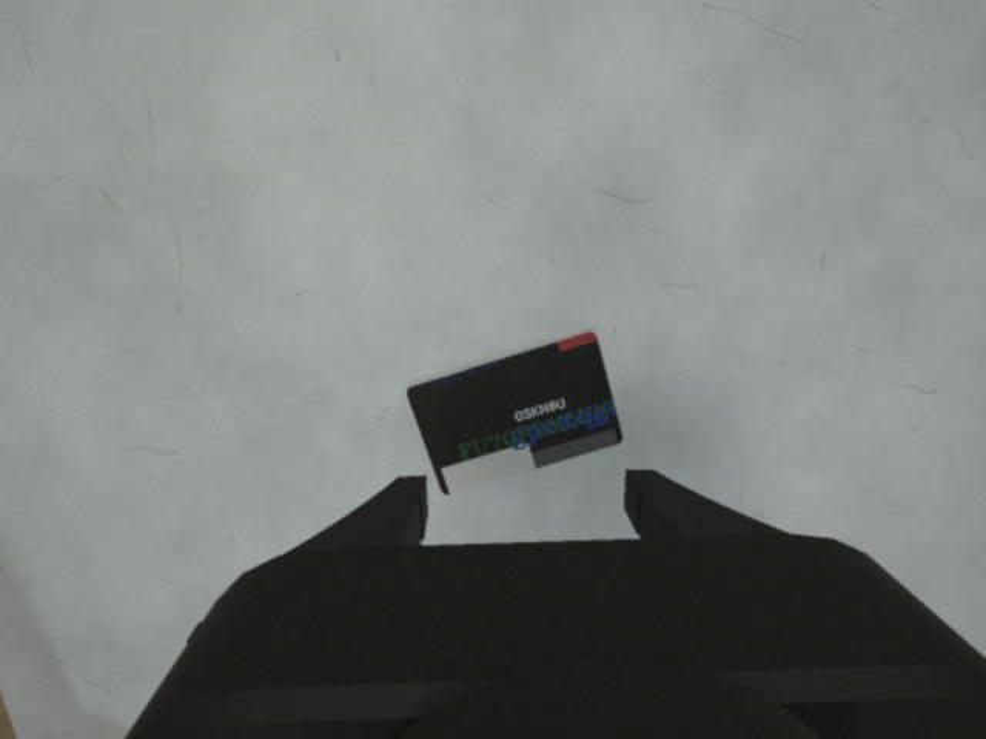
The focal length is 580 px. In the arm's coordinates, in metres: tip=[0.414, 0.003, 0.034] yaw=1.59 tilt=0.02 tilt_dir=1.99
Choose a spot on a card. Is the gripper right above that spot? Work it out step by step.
Card: at (516, 413)
Spot straight below the gripper: (504, 397)
Error right in the image: about 0.005 m
Error up in the image: about -0.007 m
Image right, in the arm's axes = (cos(yaw), sin(yaw)) = (cos(1.59), sin(1.59)) = (-0.019, 1.000)
Image up, in the arm's axes = (-sin(yaw), cos(yaw)) = (-1.000, -0.019)
Move = error right * image right + error up * image up = 0.005 * (-0.019, 1.000) + (-0.007) * (-1.000, -0.019) = (0.007, 0.005) m
New position = tip + move = (0.414, 0.003) + (0.007, 0.005) = (0.421, 0.008) m
Length of the move = sqrt(0.007^2 + 0.005^2) = 0.009 m
Lined up (within 0.02 m)? 0.009 < 0.02, so yes
